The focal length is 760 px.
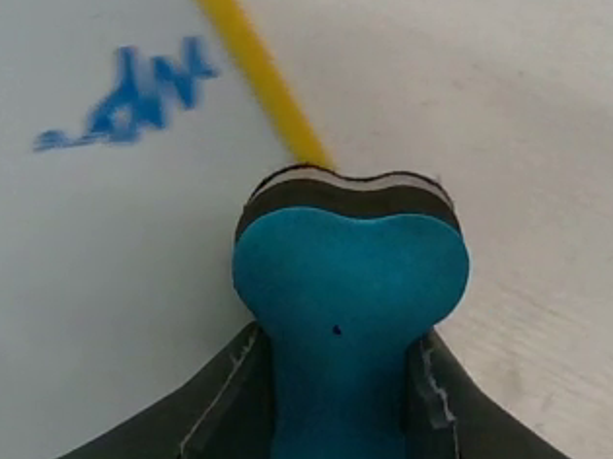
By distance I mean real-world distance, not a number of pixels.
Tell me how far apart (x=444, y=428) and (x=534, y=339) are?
146 millimetres

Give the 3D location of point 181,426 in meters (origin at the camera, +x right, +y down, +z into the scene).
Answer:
(-0.015, 0.024, 0.094)

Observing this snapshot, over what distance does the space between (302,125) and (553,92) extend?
0.084 meters

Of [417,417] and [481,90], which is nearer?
[417,417]

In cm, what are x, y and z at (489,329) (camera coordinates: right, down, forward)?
(5.6, 3.1, 23.0)

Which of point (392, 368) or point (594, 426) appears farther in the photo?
point (594, 426)

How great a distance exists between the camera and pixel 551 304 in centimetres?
22.9

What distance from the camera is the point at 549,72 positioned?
24.9 cm

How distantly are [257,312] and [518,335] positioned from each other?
0.124 meters

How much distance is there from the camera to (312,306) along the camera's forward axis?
12.8 cm

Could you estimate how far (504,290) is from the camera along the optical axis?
232mm

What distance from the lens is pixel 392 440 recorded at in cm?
14.1

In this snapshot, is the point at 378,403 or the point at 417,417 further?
the point at 378,403

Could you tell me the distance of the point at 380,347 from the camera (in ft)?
0.430

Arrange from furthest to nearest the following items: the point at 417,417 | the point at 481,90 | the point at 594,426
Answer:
the point at 481,90 > the point at 594,426 > the point at 417,417

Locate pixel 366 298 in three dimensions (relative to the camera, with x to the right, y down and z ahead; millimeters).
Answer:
(10, 12, 127)

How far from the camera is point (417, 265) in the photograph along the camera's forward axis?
0.124 meters

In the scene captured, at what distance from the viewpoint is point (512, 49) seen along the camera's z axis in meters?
0.253

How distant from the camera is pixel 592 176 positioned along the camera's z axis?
23.7cm

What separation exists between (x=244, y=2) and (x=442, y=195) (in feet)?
0.541

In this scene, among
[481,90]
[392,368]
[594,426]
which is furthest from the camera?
[481,90]

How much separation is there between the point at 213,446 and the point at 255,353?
0.037 metres

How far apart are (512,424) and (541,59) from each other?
18.5 centimetres
